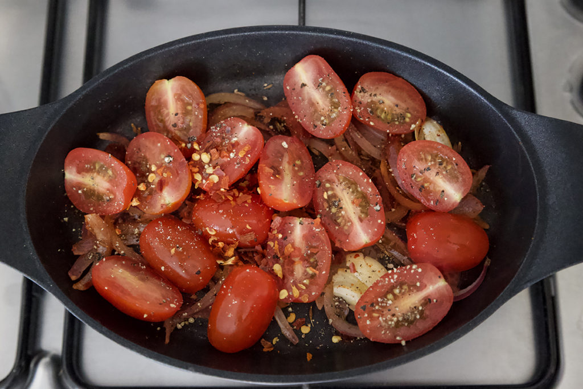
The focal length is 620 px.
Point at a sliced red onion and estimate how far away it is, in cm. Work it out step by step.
Position in the image: (234, 99)
Endpoints: (206, 96), (265, 105)
Size in pixels = √((265 - 206)² + (105 - 96)²) = 60 px
Physical size ≈ 2.9 cm
Depth = focal length × physical size / size in pixels = 620 × 2.9 / 60 = 30.0 cm
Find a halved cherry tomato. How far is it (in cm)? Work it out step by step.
Position in the image: (403, 303)
Endpoints: (359, 326), (446, 282)
Size in pixels = √((446 - 359)² + (326 - 282)²) = 97 px
Physical size ≈ 4.3 cm
Depth = focal length × physical size / size in pixels = 620 × 4.3 / 97 = 27.5 cm
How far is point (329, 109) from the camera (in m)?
0.291
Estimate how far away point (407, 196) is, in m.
0.297
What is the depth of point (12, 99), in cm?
33.4
